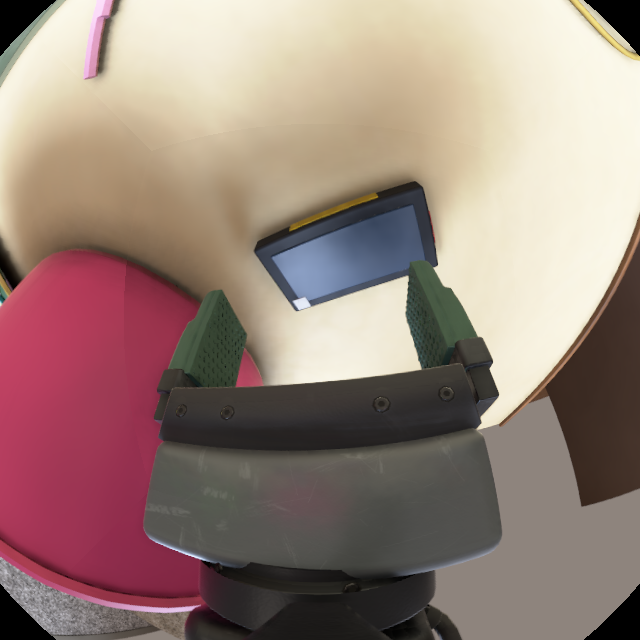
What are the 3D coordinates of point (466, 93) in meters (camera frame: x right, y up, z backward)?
(0.083, 0.128, -0.081)

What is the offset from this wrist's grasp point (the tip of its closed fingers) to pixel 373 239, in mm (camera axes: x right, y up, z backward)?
(33, 38, -10)

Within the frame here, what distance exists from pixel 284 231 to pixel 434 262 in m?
0.101

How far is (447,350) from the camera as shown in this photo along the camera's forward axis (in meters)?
0.077

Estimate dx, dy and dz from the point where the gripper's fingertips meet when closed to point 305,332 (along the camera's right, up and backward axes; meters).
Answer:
(-0.012, -0.021, -0.095)

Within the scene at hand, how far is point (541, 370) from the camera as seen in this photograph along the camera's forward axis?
0.998 ft

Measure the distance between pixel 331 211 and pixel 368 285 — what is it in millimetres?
58

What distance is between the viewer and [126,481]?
83 millimetres

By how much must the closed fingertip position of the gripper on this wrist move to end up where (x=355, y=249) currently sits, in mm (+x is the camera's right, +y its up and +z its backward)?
(23, 33, -16)

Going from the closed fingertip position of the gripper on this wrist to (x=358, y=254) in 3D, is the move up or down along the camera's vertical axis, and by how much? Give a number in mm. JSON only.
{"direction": "up", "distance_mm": 31}

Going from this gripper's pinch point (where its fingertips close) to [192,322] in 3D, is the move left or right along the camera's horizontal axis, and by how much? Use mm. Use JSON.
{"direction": "left", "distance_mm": 59}

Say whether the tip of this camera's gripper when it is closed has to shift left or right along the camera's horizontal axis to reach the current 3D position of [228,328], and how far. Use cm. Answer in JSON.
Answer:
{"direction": "left", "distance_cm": 4.7}

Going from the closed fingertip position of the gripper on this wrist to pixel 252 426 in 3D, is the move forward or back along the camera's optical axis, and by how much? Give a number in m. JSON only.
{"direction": "back", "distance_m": 0.069}

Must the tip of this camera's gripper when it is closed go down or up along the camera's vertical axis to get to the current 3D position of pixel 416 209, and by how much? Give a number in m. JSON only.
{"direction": "up", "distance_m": 0.054}

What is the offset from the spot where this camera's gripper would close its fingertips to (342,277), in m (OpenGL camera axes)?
(0.016, 0.018, -0.031)

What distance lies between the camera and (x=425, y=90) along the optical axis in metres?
0.086

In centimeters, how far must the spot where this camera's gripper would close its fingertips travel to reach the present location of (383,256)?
5.4

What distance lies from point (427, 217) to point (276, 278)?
0.343ft

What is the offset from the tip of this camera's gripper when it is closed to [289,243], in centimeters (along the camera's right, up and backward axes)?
(-1.7, 3.7, -1.5)

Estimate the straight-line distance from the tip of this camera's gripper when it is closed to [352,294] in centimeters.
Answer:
6.8
